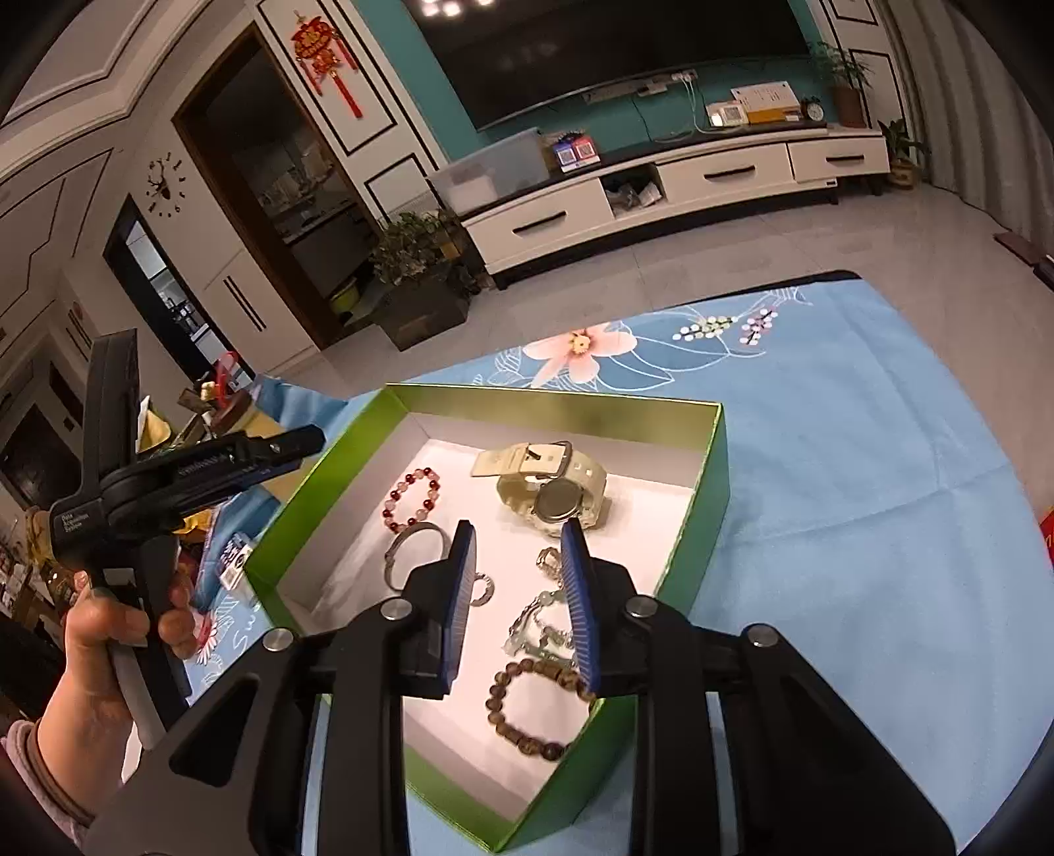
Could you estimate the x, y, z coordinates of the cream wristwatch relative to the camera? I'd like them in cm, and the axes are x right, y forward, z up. (2.9, 20.7, -2.6)
